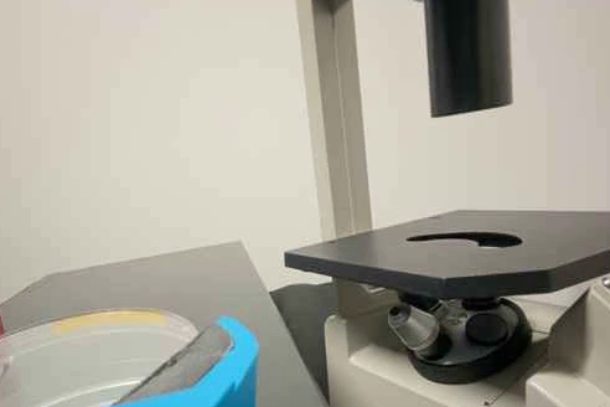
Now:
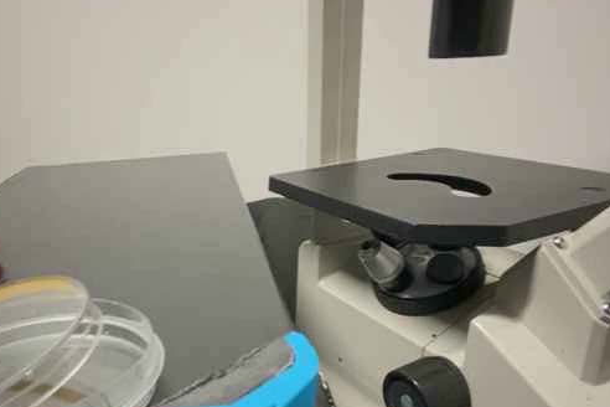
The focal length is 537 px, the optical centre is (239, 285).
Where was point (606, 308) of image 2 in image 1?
out of view
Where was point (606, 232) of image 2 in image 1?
out of view
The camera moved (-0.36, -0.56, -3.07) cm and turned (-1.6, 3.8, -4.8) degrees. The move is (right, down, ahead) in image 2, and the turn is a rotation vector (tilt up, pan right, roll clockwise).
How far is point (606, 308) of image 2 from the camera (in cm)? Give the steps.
Match in image 1: out of view, so can't triangulate
Depth ≈ 27.1 cm
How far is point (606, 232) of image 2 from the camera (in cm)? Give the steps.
Match in image 1: out of view, so can't triangulate
Depth ≈ 26.6 cm
